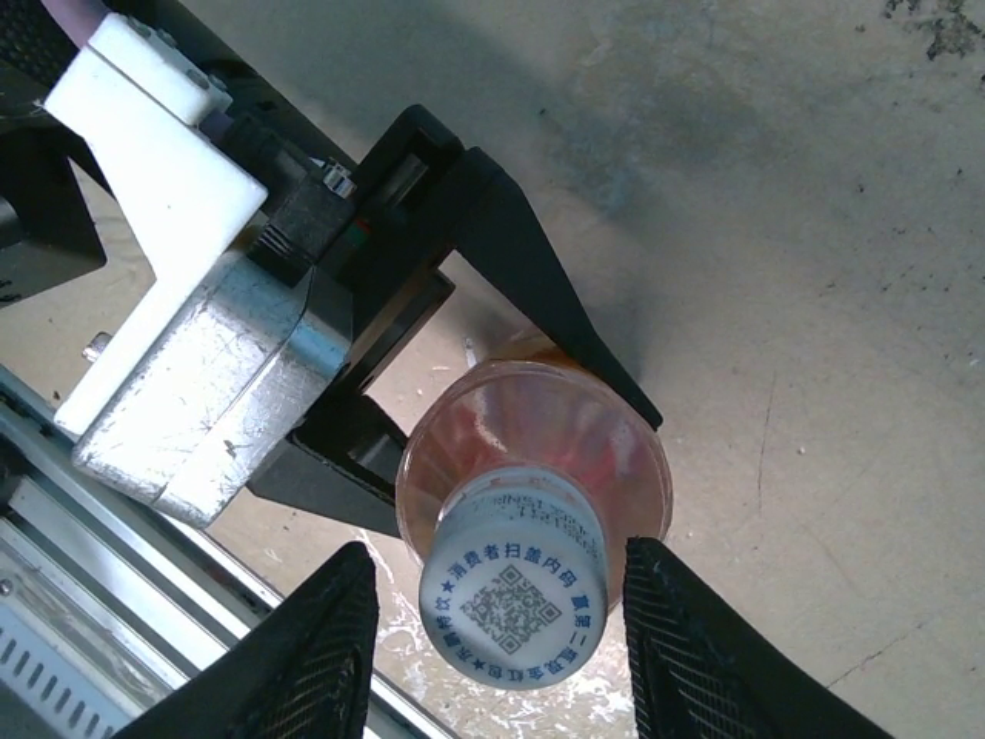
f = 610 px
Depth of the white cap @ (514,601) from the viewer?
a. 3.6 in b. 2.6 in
a.
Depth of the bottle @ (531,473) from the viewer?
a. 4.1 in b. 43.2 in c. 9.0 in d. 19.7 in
a.
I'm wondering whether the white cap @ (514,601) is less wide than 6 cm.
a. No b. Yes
b.
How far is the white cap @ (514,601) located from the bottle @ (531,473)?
0.8 in.
